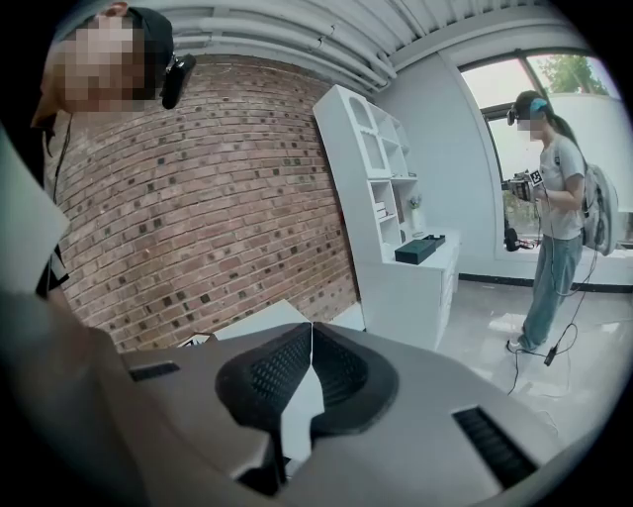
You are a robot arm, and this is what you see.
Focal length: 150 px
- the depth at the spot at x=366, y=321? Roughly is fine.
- 1201 millimeters
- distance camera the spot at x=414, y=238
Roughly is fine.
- 1157 millimeters
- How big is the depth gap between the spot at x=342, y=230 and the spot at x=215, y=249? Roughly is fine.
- 459 millimeters
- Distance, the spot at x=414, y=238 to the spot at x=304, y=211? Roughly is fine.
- 977 millimeters
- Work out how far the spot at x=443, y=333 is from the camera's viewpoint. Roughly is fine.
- 837 millimeters
